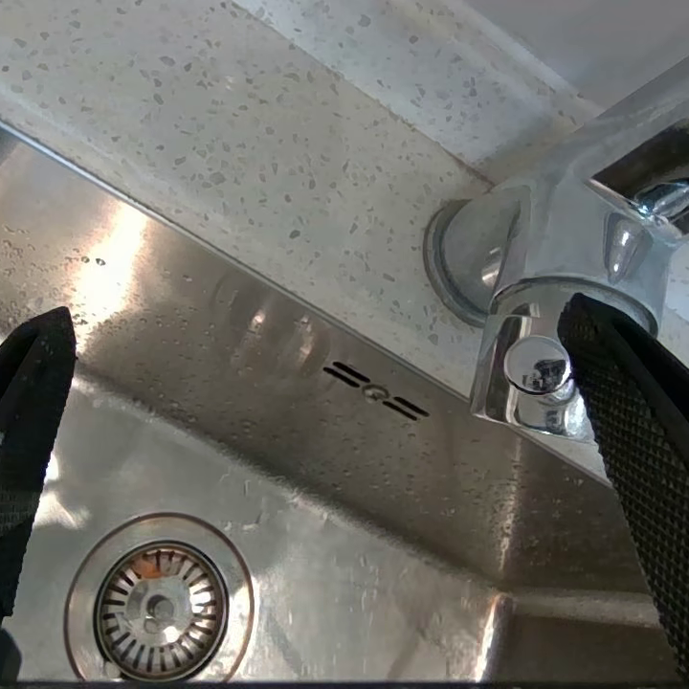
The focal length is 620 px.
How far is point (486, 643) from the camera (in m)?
0.414
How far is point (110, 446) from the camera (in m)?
0.369
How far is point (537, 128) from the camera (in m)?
0.259
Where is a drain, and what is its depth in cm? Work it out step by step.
Location: (162, 599)
Endpoints: (97, 611), (224, 611)
Size in the image = 224 − 97 = 127 px
Real size ≈ 7.3 cm
Distance from the camera = focal length × real size ÷ size in the image = 620 × 7.3 ÷ 127 = 35.6 cm
